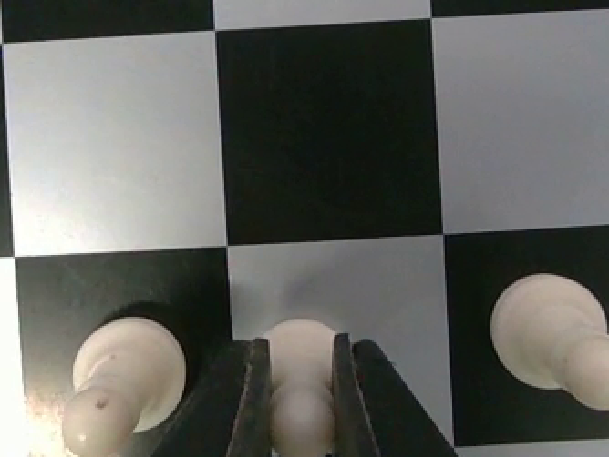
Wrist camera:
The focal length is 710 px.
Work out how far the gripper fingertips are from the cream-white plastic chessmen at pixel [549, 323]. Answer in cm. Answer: 3.4
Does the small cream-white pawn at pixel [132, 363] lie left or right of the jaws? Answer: left
